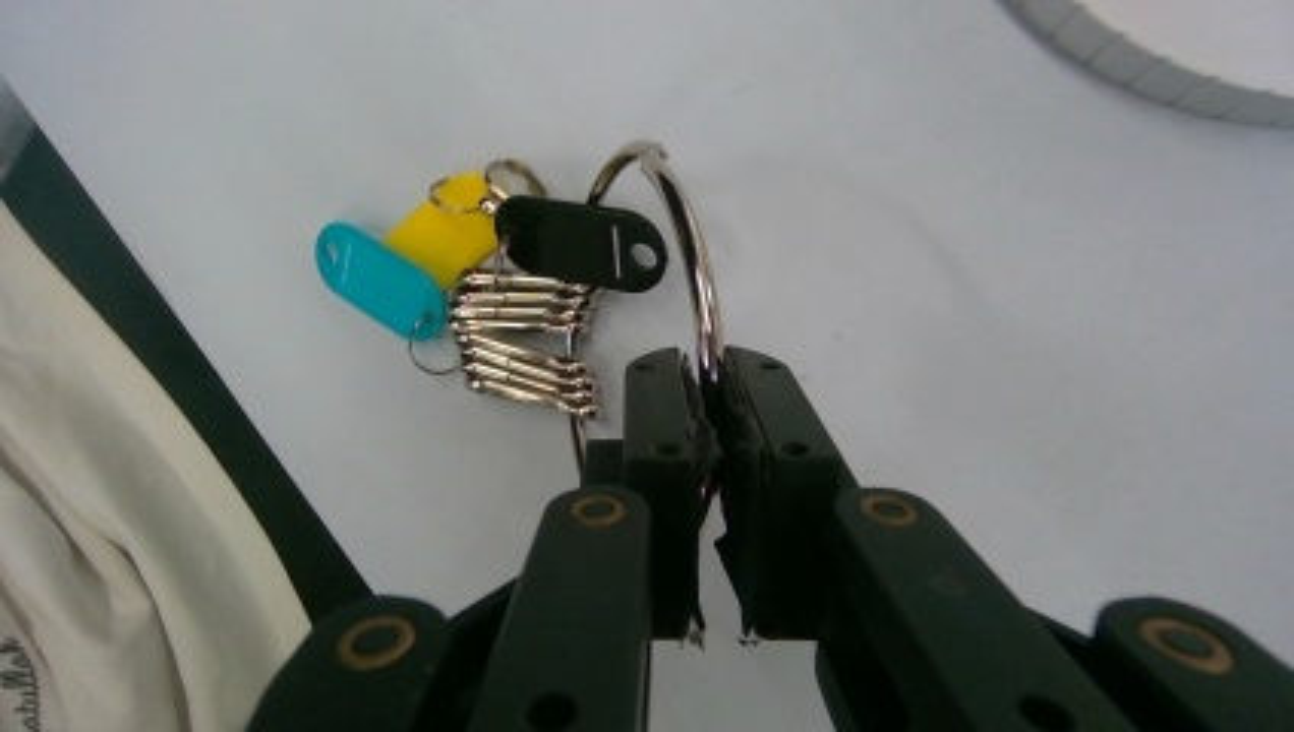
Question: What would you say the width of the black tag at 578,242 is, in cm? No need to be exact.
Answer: Just about 2 centimeters.

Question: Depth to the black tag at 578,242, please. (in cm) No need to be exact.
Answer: The depth is 17 centimeters.

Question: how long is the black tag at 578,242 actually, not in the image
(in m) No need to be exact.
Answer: My estimate is 0.05 meters.

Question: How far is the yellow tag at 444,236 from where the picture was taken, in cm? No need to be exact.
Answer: Around 18 centimeters.

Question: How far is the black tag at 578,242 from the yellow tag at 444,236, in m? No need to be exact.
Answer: About 0.04 meters, straight-line.

